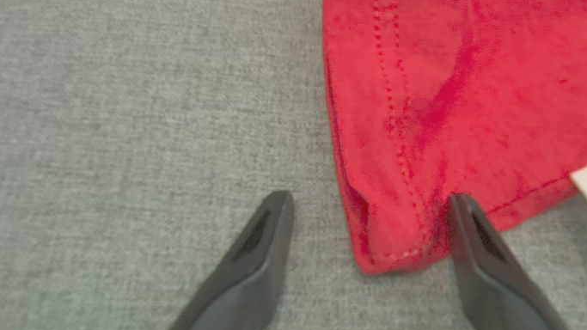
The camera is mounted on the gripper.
- From this vantage point, how far off is pixel (14, 40) in centimetres? Digits only.
= 12.6
- What's the depth to pixel (30, 80) in centimetres? Digits only.
= 11.9
- Does pixel (481, 314) or pixel (56, 44) sit farther from the camera?
= pixel (56, 44)
